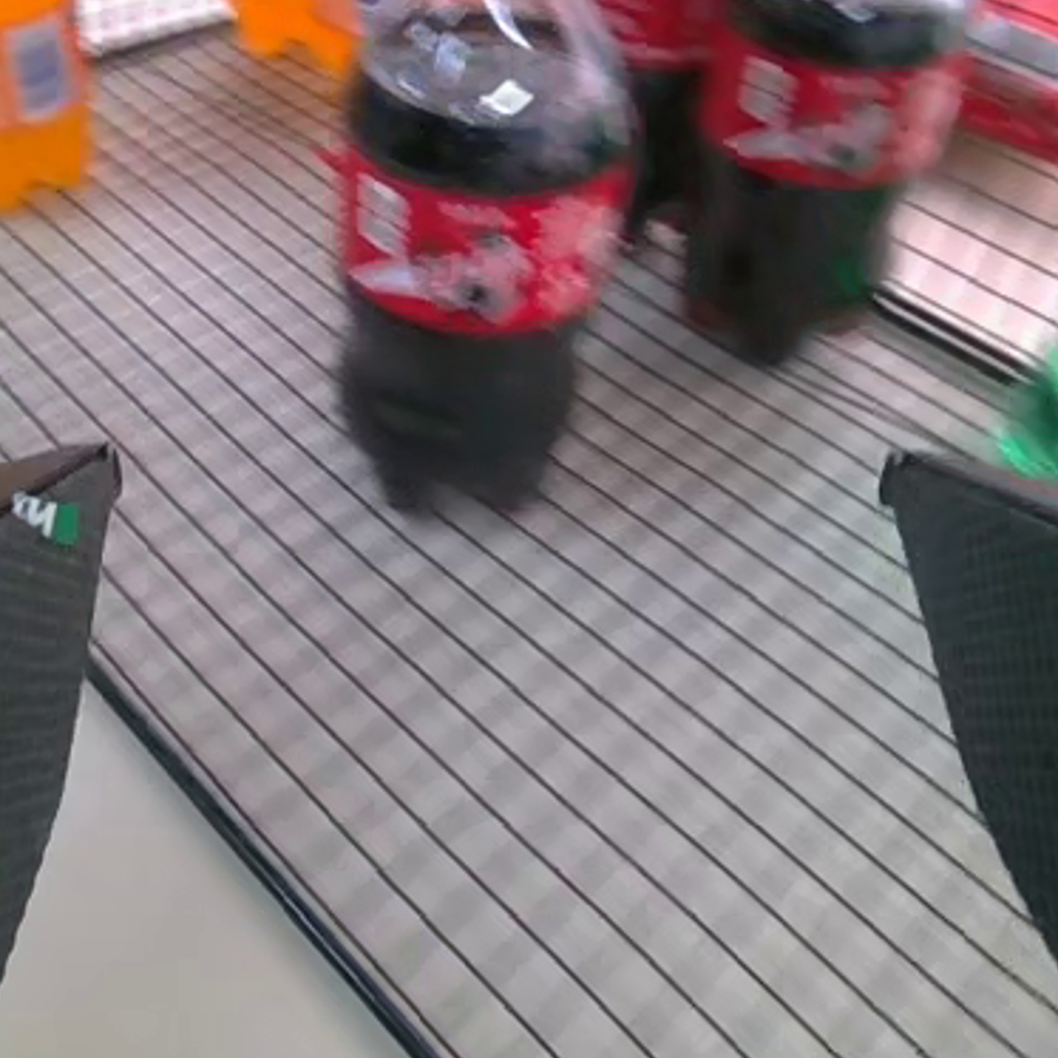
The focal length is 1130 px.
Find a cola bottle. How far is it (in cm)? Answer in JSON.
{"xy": [832, 89], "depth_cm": 27.0}
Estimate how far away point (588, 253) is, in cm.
24.2
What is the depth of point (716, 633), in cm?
26.7
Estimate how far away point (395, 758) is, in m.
0.239
